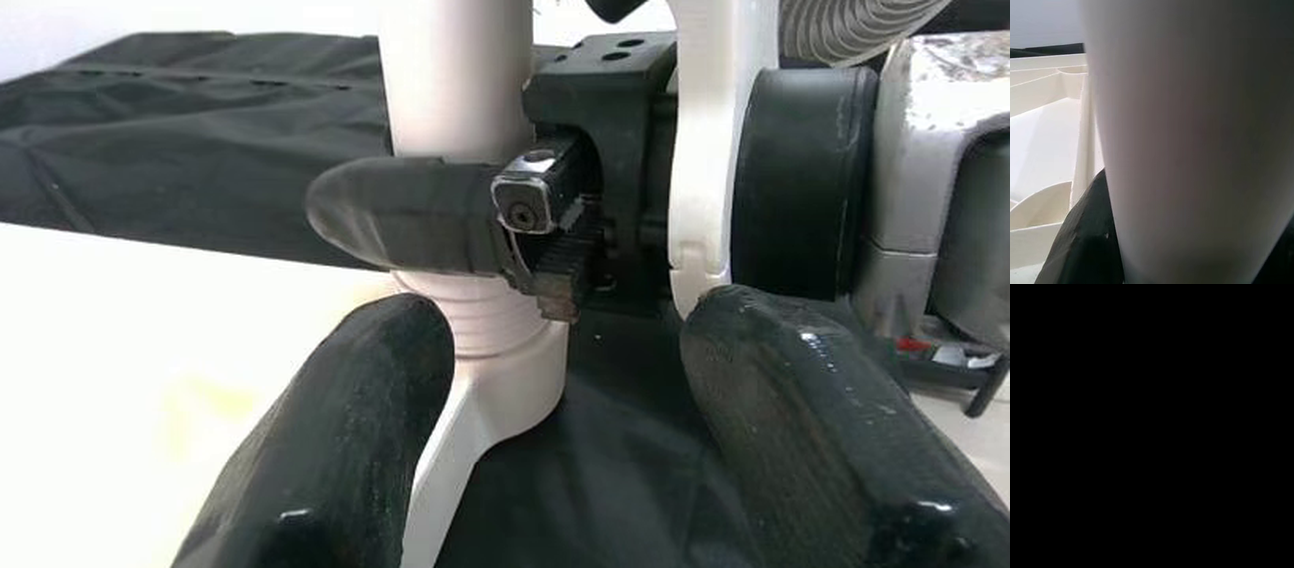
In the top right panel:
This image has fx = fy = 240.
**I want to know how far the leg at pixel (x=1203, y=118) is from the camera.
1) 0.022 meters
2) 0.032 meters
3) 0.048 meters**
3

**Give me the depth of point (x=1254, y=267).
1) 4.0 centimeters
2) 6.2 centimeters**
2

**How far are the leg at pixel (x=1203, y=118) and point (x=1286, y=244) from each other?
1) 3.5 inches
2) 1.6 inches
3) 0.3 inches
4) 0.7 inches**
2

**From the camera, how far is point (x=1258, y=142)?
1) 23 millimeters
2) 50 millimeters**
2

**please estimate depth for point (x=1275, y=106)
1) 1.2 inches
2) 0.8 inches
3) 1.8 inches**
3

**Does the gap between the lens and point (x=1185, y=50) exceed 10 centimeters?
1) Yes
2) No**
2

